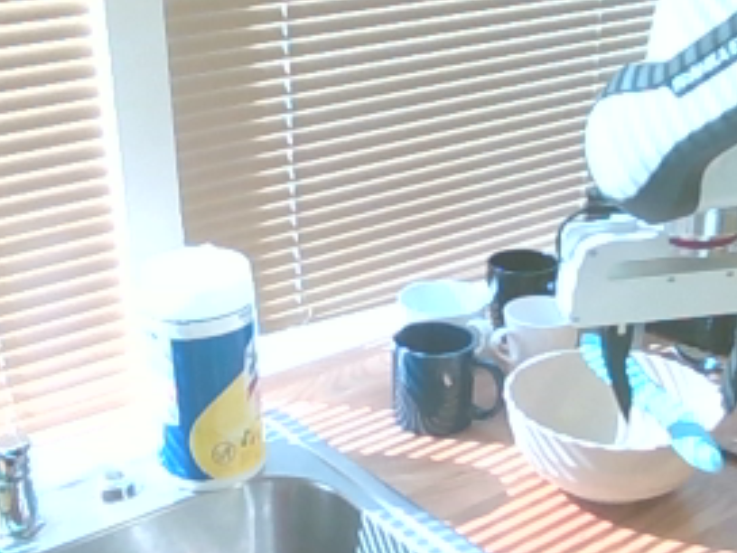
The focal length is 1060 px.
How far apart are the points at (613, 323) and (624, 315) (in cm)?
1.3
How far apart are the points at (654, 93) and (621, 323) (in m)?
0.259
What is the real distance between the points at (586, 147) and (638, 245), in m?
0.150
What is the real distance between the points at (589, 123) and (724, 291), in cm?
22.6
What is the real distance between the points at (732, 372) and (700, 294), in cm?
9.1
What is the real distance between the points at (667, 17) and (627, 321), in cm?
23.1
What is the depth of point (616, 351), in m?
0.829
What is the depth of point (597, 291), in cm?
79.9
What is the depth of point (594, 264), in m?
0.788
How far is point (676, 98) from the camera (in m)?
0.586
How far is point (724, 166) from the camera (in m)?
0.613
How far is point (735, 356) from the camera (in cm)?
83.8
